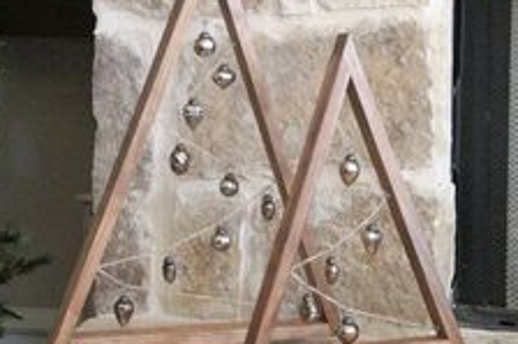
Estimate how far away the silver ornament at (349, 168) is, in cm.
184.5
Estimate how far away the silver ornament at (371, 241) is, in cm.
187.3
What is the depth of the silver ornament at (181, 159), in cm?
191.2
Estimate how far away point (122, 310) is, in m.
1.92
